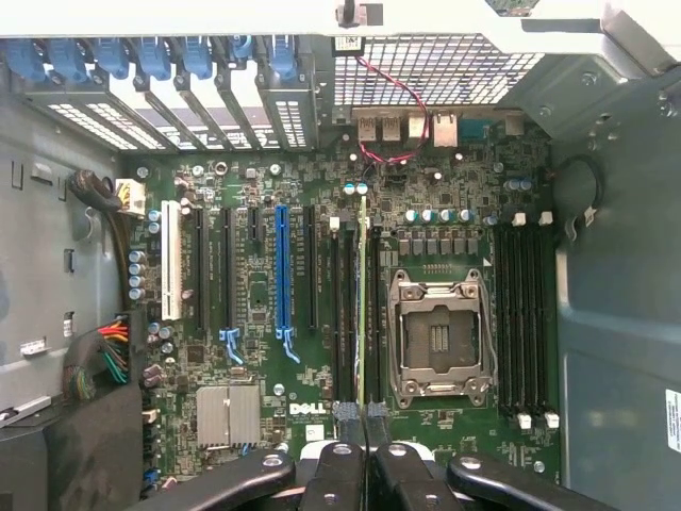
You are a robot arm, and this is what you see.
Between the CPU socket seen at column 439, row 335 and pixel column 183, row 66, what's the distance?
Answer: ~24.5 cm
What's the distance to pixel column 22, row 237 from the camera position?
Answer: ~21.9 cm
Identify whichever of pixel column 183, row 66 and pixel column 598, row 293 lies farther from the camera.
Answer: pixel column 598, row 293
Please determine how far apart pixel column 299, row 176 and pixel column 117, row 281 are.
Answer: ~15.9 cm
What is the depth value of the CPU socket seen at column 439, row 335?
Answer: ~31.9 cm
